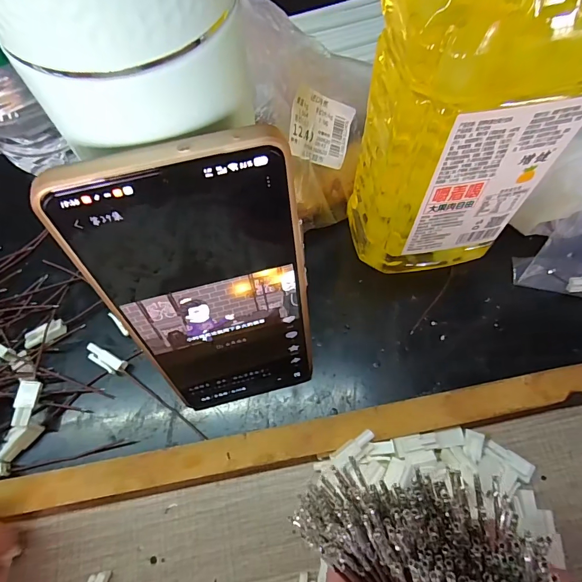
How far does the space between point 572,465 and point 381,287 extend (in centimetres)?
14.9

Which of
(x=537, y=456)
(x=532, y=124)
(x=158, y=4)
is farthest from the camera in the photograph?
(x=537, y=456)

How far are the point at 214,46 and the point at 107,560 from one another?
0.246 m

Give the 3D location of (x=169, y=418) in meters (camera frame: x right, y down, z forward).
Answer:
(-0.075, 0.078, 0.243)

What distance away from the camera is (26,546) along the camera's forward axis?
0.697ft

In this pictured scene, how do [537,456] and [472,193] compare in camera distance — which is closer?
[472,193]

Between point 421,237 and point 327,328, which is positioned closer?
point 421,237

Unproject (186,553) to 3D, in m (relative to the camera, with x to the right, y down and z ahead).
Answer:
(-0.056, 0.140, 0.211)

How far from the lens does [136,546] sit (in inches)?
8.35

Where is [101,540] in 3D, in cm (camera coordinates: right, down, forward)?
(-10.3, 13.6, 21.5)

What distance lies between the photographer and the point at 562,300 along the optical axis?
0.879ft

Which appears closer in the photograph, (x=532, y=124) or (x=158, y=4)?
(x=158, y=4)

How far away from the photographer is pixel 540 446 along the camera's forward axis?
22.8 centimetres

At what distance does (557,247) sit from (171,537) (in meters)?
0.296

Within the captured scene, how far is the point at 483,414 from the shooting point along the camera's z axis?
21.8cm

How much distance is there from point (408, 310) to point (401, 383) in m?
0.051

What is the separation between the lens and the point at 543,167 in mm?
190

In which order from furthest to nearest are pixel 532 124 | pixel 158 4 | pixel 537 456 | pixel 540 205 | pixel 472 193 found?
pixel 540 205, pixel 537 456, pixel 472 193, pixel 532 124, pixel 158 4

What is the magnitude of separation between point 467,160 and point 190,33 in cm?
12.9

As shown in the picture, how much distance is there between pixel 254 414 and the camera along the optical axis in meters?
0.242

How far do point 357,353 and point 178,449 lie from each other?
0.122 meters

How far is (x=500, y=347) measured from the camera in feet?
0.843

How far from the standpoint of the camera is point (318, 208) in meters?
0.265
